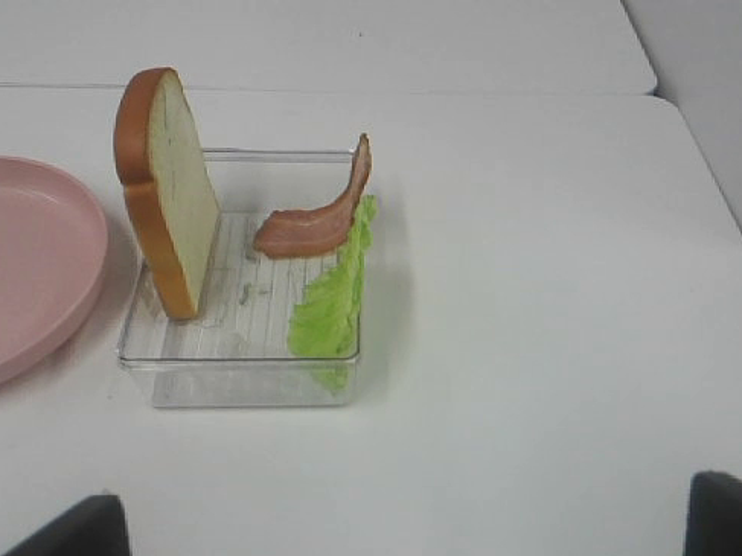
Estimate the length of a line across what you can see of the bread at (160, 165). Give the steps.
Actual size ≈ 13.7 cm
Edges: (135, 76), (199, 300)
Size in the image = √((199 − 135)² + (300 − 76)²) = 233 px
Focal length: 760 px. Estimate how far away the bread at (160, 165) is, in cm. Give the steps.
Depth = focal length × actual size ÷ size in the image = 760 × 13.7 ÷ 233 = 44.7 cm
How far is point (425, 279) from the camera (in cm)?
51.8
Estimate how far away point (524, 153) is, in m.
0.611
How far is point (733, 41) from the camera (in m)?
0.568
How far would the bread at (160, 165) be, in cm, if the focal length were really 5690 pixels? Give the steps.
Depth = focal length × actual size ÷ size in the image = 5690 × 13.7 ÷ 233 = 334.6 cm
